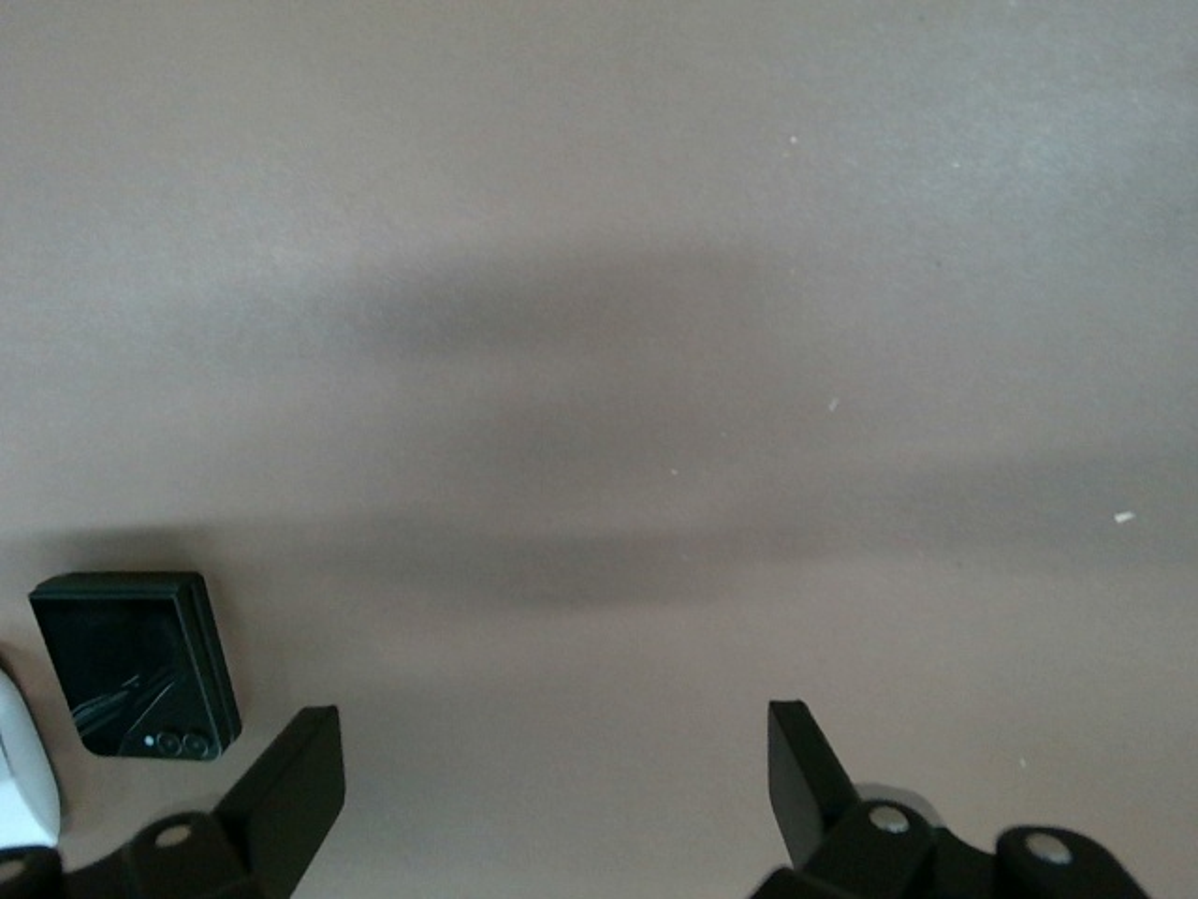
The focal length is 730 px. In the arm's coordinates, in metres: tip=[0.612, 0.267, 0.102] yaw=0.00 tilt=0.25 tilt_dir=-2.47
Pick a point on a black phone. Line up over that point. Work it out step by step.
Black phone: at (131, 635)
Spot straight below the gripper: (627, 541)
Gap right in the picture ≈ -0.205 m
Gap up in the picture ≈ -0.049 m
Picture right, in the arm's axes = (cos(yaw), sin(yaw)) = (cos(0.00), sin(0.00)) = (1.000, 0.000)
Picture up, in the arm's axes = (-sin(yaw), cos(yaw)) = (0.000, 1.000)
Move = gap right · picture right + gap up · picture up = -0.205 · (1.000, 0.000) + (-0.049) · (0.000, 1.000) = (-0.205, -0.049) m
New position = tip + move = (0.612, 0.267) + (-0.205, -0.049) = (0.407, 0.218) m
Distance to move = √((-0.205)² + (-0.049)²) = 0.211 m
Lined up already (within 0.02 m)? 0.211 ≥ 0.02, so no
